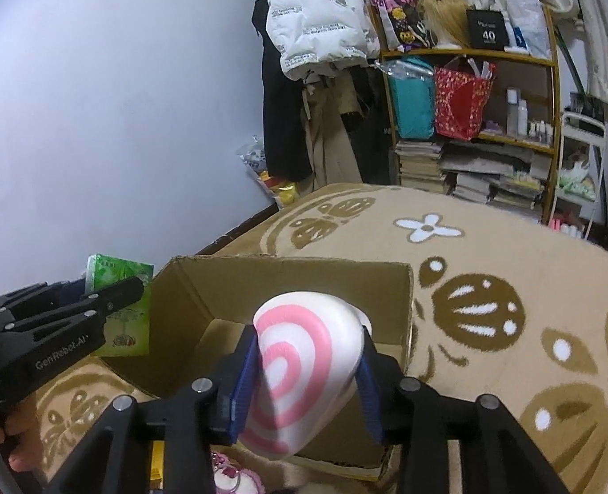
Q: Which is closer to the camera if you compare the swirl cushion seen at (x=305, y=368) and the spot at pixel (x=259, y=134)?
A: the swirl cushion seen at (x=305, y=368)
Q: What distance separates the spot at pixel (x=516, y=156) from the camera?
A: ~77.2 cm
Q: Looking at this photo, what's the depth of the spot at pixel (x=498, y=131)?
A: ~78.6 cm
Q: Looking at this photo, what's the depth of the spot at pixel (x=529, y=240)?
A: ~32.6 cm
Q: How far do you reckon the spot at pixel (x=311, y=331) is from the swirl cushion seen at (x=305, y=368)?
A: ~1.5 cm
